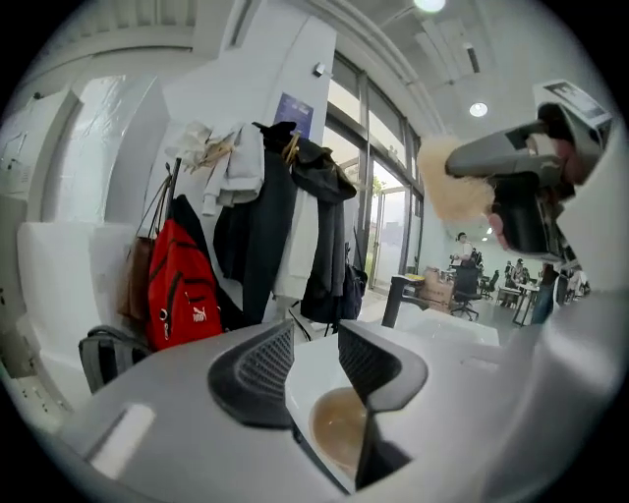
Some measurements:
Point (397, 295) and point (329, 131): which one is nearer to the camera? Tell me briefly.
Of point (329, 131) and point (397, 295), the one nearer the lens is point (397, 295).

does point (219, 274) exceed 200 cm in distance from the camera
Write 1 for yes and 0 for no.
0

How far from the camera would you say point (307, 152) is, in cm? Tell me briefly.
The camera sees point (307, 152) at a depth of 56.6 cm.

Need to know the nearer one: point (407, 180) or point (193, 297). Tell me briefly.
Between point (407, 180) and point (193, 297), the lens is nearest to point (193, 297).

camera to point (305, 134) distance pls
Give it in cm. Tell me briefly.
The distance between the lens and point (305, 134) is 101.5 cm.

